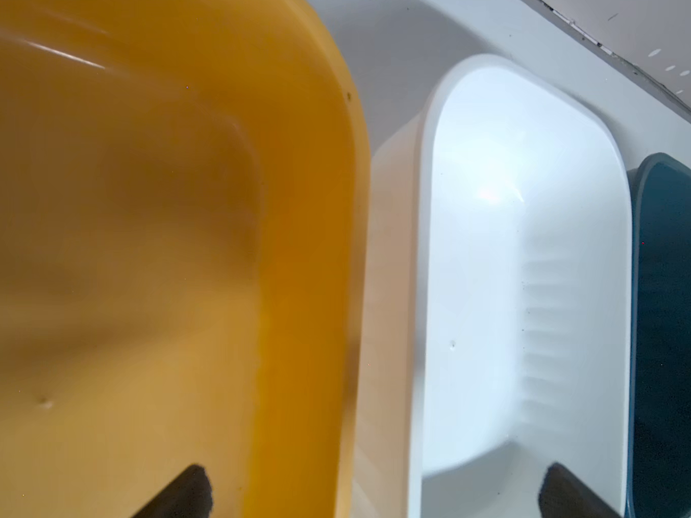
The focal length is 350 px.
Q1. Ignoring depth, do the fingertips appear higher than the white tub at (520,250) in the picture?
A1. No.

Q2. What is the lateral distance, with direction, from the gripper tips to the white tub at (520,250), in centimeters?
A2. Right 10.8 centimeters.

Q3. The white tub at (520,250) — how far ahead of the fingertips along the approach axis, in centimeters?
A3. 16.7 centimeters.

